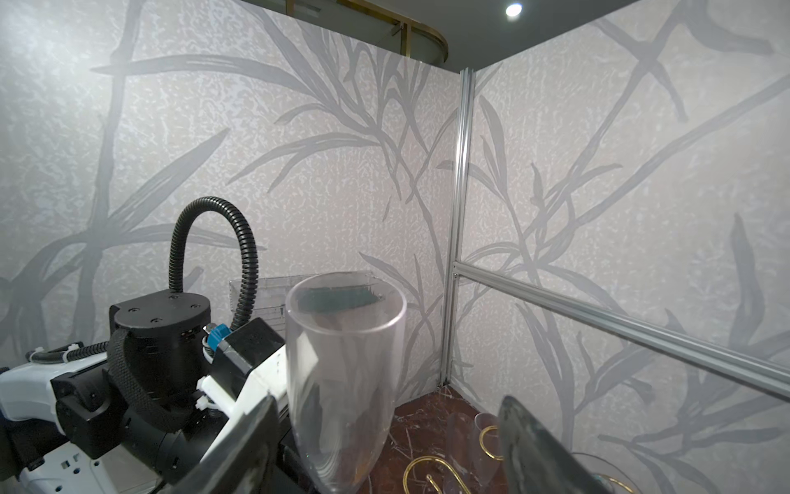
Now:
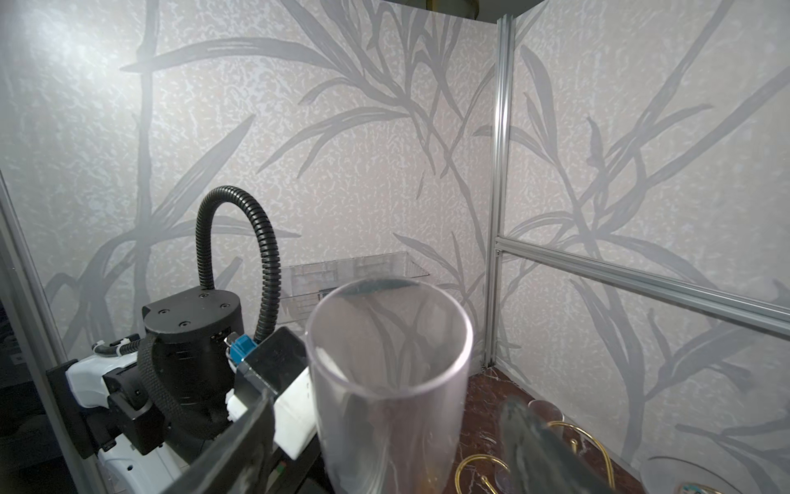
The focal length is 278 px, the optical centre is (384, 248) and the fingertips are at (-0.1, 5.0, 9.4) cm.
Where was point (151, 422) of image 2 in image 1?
[106, 423]
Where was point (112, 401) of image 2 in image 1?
[63, 404]
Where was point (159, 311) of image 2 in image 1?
[129, 309]
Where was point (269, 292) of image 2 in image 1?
[247, 289]
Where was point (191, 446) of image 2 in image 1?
[149, 443]
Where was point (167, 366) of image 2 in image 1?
[136, 360]
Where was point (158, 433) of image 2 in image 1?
[113, 434]
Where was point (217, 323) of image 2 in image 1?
[188, 320]
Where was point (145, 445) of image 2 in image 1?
[96, 448]
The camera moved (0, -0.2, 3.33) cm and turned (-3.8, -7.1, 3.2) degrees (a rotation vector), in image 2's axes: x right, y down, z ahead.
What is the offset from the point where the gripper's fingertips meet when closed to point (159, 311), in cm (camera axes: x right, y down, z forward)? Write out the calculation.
In image 1: (129, 309)
Lens distortion: small
With the camera's turn undone = (129, 309) rotated by (3.8, 7.1, -3.2) degrees = (192, 297)
Shift in x = 192 - 159 = 33 px
Pixels from centre = 192 - 384 = -192 px
Depth = (focal length × move right - pixels from centre × move ahead) / shift = (278 × 0 - (-192) × 3.33) / 33 = (0 - (-639.36)) / 33 = 639.36 / 33 = 19.4 cm
Right of the camera ≈ -15.7 cm
Down from the camera ≈ 4.0 cm
From the fingertips = (right, down, depth) - fingertips = (-15.7, 4.0, 19.4) - (-0.1, 5.0, 9.4) = (-15.6, -1.0, 10.0) cm
If I closed now, would that point be between the fingertips? no
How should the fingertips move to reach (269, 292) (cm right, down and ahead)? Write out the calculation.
In image 1: (247, 289)
Lens distortion: small
With the camera's turn undone = (247, 289) rotated by (3.8, 7.1, -3.2) degrees = (290, 275)
Shift in x = 290 - 269 = 21 px
Pixels from centre = 290 - 384 = -94 px
Depth = (focal length × move right - pixels from centre × move ahead) / shift = (278 × 0 - (-94) × 3.33) / 21 = (0 - (-313.02)) / 21 = 313.02 / 21 = 14.9 cm
Right of the camera ≈ -6.2 cm
Down from the camera ≈ 2.2 cm
From the fingertips = (right, down, depth) - fingertips = (-6.2, 2.2, 14.9) - (-0.1, 5.0, 9.4) = (-6.1, -2.8, 5.5) cm
If I closed now, would that point be between the fingertips? no
